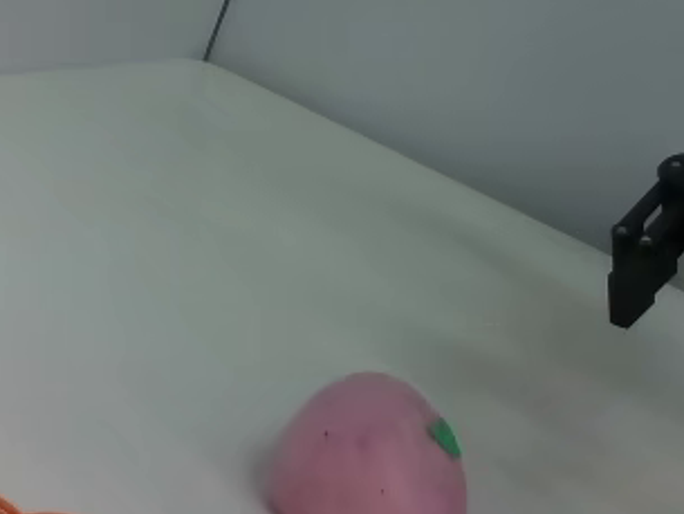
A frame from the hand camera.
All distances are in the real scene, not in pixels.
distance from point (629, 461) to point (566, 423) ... 2.9 cm
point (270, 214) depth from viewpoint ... 68.7 cm
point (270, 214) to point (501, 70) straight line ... 24.5 cm
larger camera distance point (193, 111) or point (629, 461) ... point (193, 111)
